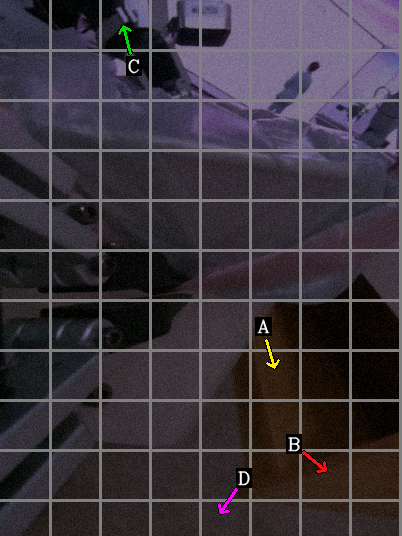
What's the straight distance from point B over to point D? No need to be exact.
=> About 5 inches.
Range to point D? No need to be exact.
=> About 15 inches.
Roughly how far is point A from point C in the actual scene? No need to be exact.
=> About 21 inches.
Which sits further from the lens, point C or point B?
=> Point B.
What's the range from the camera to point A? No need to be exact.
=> About 20 inches.
